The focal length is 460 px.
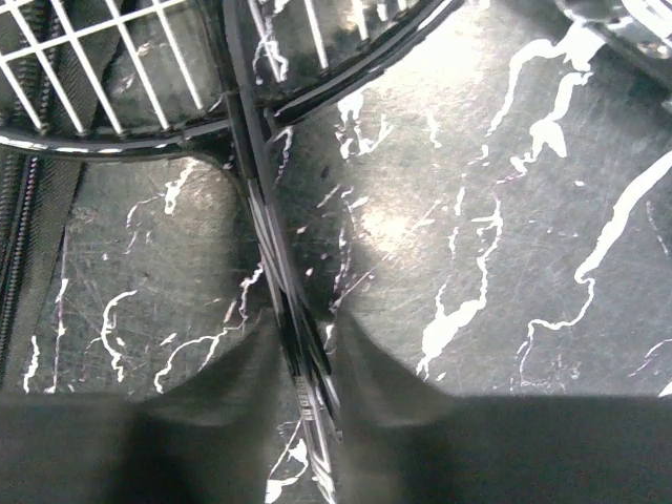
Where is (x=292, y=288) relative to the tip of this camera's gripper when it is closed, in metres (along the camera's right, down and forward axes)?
(-0.004, -0.010, -0.010)

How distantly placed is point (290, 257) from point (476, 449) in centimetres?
11.0

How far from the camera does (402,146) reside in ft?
0.417

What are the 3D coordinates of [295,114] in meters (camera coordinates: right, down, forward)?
(-0.011, -0.035, 0.116)

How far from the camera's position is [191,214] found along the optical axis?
13.0 cm

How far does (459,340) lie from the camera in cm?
16.3

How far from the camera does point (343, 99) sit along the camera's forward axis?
0.391ft

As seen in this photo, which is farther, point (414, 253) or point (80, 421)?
point (414, 253)

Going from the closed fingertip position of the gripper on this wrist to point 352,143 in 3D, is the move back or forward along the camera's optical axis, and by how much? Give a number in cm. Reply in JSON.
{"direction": "back", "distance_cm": 2.3}

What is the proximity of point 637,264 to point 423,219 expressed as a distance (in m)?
0.076

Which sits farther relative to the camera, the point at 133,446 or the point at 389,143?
the point at 389,143

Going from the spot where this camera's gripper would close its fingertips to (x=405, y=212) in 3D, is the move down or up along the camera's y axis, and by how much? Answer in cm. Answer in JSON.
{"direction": "up", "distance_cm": 3.3}

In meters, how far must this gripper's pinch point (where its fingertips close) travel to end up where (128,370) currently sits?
0.067

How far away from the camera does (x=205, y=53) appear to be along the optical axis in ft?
0.360

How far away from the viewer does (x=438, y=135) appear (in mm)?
126

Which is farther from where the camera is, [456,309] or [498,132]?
[456,309]

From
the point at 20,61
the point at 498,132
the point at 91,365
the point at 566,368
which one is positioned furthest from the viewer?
the point at 566,368

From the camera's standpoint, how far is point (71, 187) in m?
0.123

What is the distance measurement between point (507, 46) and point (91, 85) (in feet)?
0.345

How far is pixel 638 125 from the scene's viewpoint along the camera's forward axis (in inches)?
5.15

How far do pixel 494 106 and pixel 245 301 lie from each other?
0.094m

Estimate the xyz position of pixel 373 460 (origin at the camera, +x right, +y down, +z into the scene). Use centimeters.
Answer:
(0.4, 2.4, 5.1)

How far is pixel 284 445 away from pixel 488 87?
14.9 cm

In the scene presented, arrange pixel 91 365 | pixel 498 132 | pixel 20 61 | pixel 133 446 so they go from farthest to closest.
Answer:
pixel 91 365, pixel 498 132, pixel 20 61, pixel 133 446

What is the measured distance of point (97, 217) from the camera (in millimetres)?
128

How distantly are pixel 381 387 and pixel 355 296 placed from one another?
6.9 cm

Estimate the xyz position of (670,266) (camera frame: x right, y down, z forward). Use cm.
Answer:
(11.1, 0.5, 15.6)
